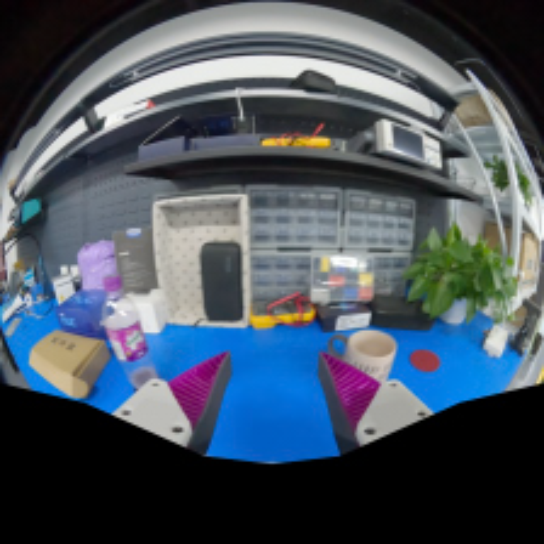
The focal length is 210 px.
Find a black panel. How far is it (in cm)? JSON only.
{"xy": [219, 273], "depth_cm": 52.2}
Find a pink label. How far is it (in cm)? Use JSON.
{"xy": [127, 338], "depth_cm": 23.0}
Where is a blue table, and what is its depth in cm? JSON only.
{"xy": [273, 365], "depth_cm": 41.6}
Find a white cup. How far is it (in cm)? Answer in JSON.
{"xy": [151, 312], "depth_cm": 49.0}
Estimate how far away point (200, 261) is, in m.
0.513
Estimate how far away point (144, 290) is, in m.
0.559
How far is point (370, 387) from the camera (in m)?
0.094
